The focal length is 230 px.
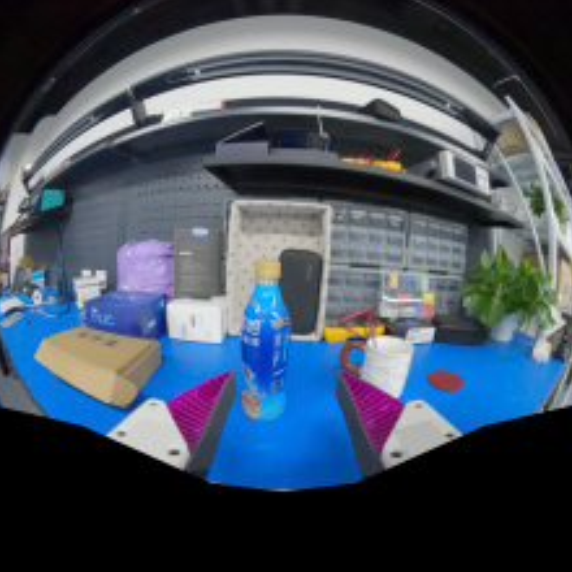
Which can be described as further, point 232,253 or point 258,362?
point 232,253

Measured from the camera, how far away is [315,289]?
1.844 ft

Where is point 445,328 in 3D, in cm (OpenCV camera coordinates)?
(46.1, 12.4, 52.6)

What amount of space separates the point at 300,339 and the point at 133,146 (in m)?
0.996

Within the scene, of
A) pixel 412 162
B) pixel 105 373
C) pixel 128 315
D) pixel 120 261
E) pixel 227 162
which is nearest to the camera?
pixel 105 373

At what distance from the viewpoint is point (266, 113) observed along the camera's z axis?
54.4 cm

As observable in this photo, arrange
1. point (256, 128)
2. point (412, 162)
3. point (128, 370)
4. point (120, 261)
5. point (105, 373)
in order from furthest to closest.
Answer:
point (412, 162), point (120, 261), point (256, 128), point (128, 370), point (105, 373)

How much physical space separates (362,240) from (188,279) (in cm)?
50.7

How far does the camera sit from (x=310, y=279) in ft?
1.824

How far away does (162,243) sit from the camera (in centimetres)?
60.0

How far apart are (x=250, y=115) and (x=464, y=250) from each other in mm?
870

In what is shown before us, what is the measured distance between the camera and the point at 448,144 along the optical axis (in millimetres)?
507

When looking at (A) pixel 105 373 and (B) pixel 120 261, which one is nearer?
(A) pixel 105 373

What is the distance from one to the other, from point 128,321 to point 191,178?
63.0 centimetres

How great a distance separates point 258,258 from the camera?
2.053 ft

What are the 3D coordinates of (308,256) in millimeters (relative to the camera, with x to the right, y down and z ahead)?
(54, -72, 546)

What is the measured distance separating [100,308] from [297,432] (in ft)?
1.623

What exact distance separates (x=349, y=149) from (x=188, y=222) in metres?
0.692

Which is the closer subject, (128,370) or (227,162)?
(128,370)

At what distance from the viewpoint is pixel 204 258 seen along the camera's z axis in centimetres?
59.7

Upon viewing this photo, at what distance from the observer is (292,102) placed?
692 millimetres

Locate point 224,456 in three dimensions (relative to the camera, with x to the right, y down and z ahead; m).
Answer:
(-0.070, 0.197, 0.199)

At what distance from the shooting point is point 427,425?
6.7cm
